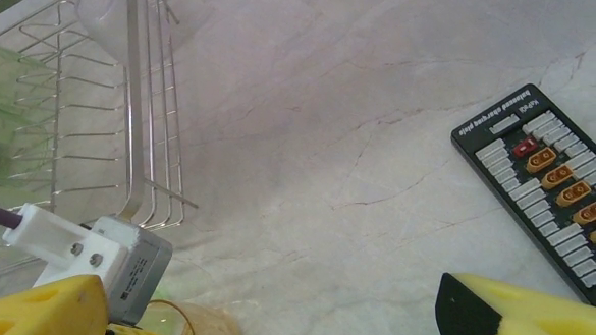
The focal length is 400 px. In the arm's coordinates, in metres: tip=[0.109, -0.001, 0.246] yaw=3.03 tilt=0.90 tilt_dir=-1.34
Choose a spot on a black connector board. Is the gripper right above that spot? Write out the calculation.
Black connector board: pixel (527, 150)
Where the gripper would land: (394, 296)
Gap right in the picture ~ 0.103 m
Gap up in the picture ~ 0.094 m
Picture right, in the arm's axes = (cos(yaw), sin(yaw)) = (cos(3.03), sin(3.03)) = (-0.994, 0.111)
Picture up, in the arm's axes = (-sin(yaw), cos(yaw)) = (-0.111, -0.994)
Move = gap right * picture right + gap up * picture up = 0.103 * (-0.994, 0.111) + 0.094 * (-0.111, -0.994) = (-0.113, -0.082) m
Goal = tip + move = (0.109, -0.001) + (-0.113, -0.082) = (-0.004, -0.083) m
Distance to move = sqrt((-0.113)**2 + (-0.082)**2) = 0.140 m
Lined up (within 0.02 m)? 0.140 >= 0.02, so no
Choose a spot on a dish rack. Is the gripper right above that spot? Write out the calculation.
Dish rack: pixel (110, 160)
Where the gripper would land: (394, 296)
Gap right in the picture ~ -0.301 m
Gap up in the picture ~ 0.151 m
Picture right, in the arm's axes = (cos(yaw), sin(yaw)) = (cos(3.03), sin(3.03)) = (-0.994, 0.111)
Picture up, in the arm's axes = (-sin(yaw), cos(yaw)) = (-0.111, -0.994)
Move = gap right * picture right + gap up * picture up = -0.301 * (-0.994, 0.111) + 0.151 * (-0.111, -0.994) = (0.282, -0.184) m
Goal = tip + move = (0.109, -0.001) + (0.282, -0.184) = (0.391, -0.185) m
Distance to move = sqrt(0.282**2 + (-0.184)**2) = 0.337 m
Lined up (within 0.02 m)? 0.337 >= 0.02, so no
